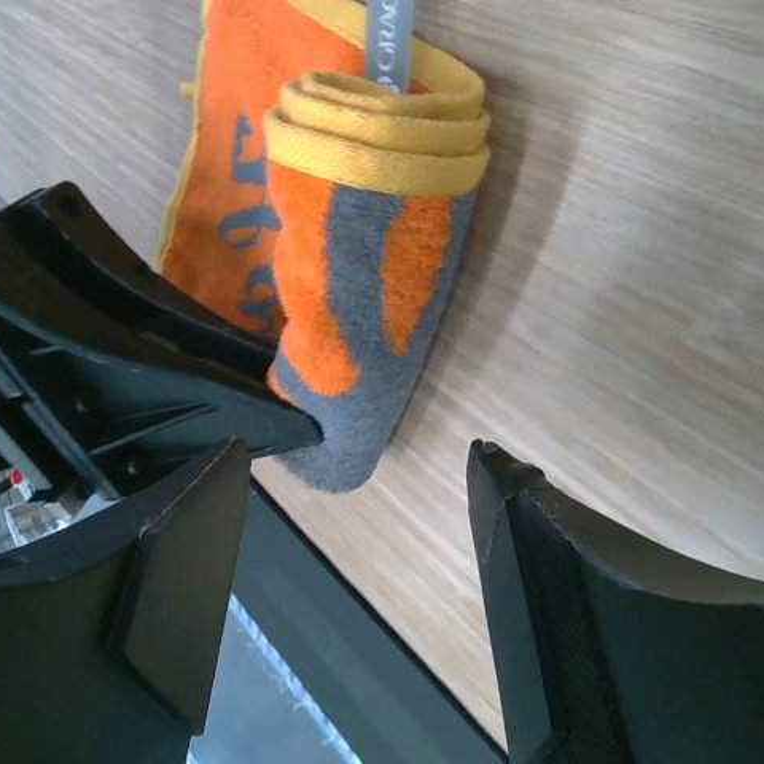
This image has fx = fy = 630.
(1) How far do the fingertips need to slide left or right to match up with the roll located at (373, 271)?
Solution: Right 0.4 cm.
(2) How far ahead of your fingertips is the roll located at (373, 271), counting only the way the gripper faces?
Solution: 4.3 cm.
